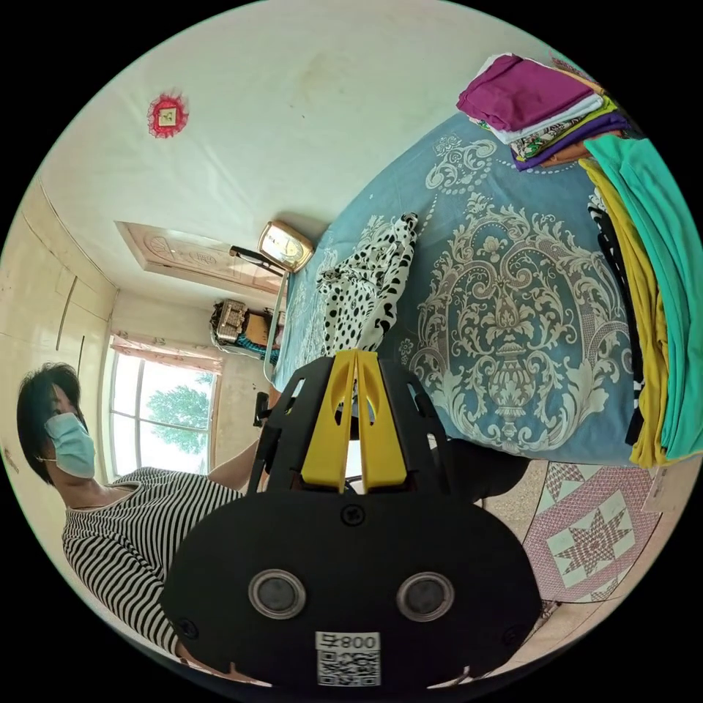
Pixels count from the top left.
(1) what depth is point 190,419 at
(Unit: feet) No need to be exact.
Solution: Around 9 ft
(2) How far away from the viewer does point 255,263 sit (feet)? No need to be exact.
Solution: Around 5 ft
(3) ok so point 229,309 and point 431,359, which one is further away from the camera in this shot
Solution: Point 229,309
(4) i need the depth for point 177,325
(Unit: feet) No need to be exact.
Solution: Around 8 ft
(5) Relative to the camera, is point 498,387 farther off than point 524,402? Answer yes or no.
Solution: Yes
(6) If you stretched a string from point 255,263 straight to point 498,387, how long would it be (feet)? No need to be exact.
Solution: Around 6 ft
